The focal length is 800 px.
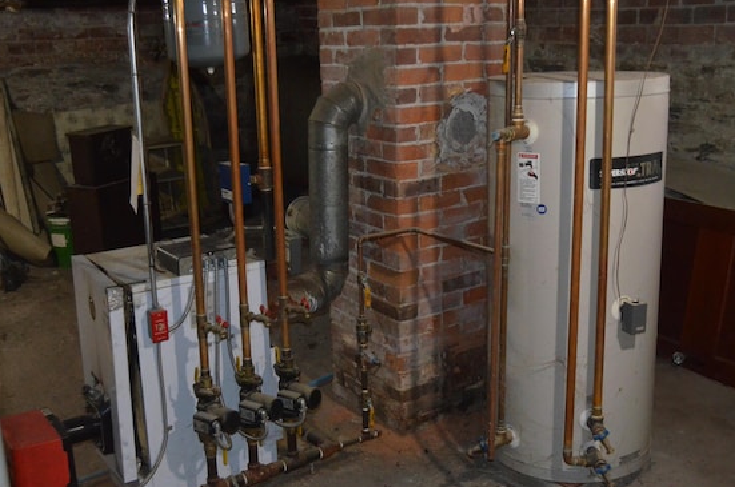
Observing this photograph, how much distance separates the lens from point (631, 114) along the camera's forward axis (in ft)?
7.14

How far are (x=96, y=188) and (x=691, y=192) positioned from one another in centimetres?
329

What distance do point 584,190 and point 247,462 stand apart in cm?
133

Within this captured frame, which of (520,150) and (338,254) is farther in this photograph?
(338,254)

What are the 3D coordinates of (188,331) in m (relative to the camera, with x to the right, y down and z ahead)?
(-0.52, 0.25, 2.32)

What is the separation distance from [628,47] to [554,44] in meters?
0.46

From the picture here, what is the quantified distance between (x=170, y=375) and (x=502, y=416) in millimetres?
1022

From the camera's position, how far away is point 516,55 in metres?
2.14

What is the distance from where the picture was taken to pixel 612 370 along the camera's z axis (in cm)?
235

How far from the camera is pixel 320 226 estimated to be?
2731mm

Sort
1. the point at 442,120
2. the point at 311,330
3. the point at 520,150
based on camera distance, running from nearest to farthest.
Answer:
the point at 520,150, the point at 442,120, the point at 311,330

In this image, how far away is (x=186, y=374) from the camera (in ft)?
7.69

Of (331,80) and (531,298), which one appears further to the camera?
(331,80)

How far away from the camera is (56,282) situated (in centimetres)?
476

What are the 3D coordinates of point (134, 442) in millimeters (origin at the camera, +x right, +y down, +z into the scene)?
(-681, 580, 2335)

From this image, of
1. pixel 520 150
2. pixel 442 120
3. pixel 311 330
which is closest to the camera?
pixel 520 150

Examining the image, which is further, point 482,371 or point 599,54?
point 599,54

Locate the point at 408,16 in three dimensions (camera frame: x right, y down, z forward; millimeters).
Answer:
(129, -708, 2520)

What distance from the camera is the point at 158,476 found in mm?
2363

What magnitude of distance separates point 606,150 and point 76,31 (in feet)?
15.2

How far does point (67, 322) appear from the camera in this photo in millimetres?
4080

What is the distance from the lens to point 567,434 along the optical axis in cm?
228

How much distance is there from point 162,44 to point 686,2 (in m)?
3.82
